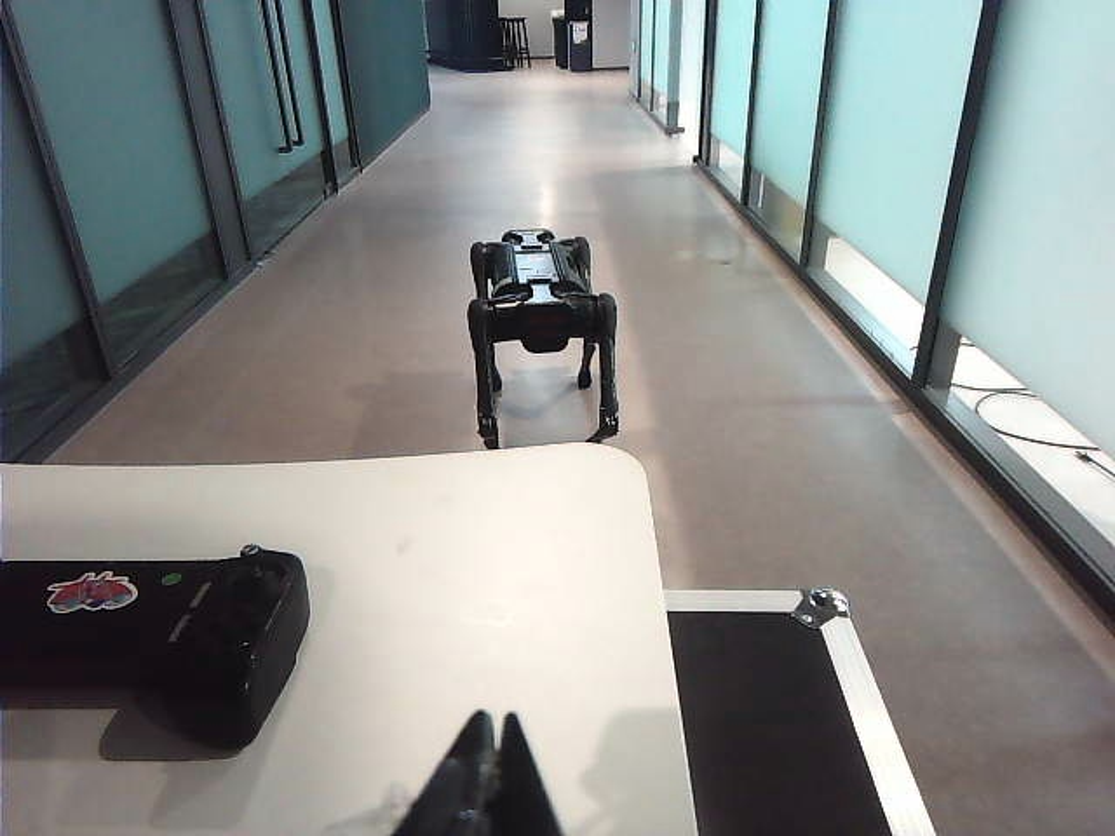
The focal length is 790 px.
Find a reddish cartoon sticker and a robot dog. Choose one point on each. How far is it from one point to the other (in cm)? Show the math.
Reddish cartoon sticker: at (107, 591), depth ≈ 41.8 cm
Robot dog: at (535, 300), depth ≈ 161.6 cm
Gap across the image ≈ 37.2 cm
Depth gap = 161.6 − 41.8 = 119.8 cm
Straight-line distance = √(gap across the image² + depth gap²) = √(37.2² + 119.8²) = 125.4 cm
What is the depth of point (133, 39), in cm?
232.0
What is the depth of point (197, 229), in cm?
276.3
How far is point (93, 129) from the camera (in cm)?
213.3
